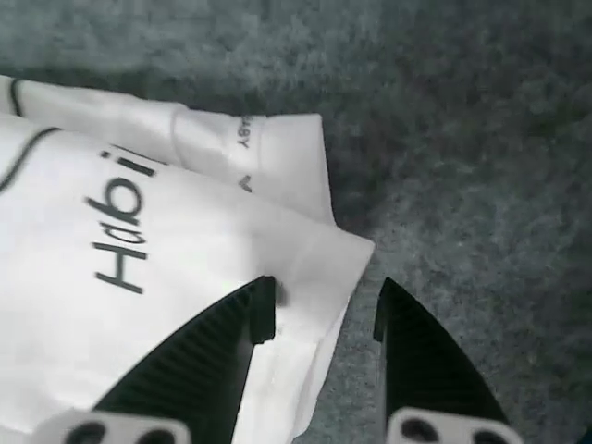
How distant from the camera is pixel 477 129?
0.480 feet

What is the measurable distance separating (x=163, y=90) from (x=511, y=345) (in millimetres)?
170

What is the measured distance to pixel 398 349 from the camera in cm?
9.9

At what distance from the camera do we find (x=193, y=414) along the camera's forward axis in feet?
0.26

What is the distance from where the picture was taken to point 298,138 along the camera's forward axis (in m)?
0.13

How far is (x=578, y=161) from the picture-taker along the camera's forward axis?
149 mm

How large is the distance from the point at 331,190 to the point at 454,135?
47mm

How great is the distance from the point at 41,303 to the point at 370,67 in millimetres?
139

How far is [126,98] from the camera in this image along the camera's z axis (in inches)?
5.17

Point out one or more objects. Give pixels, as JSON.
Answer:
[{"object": "folded white shirt", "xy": [140, 223]}]

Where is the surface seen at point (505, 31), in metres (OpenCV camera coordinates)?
(0.065, -0.062, 0.137)

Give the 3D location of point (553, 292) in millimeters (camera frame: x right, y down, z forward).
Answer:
(99, 28, 166)

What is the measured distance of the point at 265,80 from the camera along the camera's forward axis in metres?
0.14

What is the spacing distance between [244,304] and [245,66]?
0.08 metres

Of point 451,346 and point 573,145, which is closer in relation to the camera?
point 451,346

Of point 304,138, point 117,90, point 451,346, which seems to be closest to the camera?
point 451,346

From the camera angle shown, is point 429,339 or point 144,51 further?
point 144,51

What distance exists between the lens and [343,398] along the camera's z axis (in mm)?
187
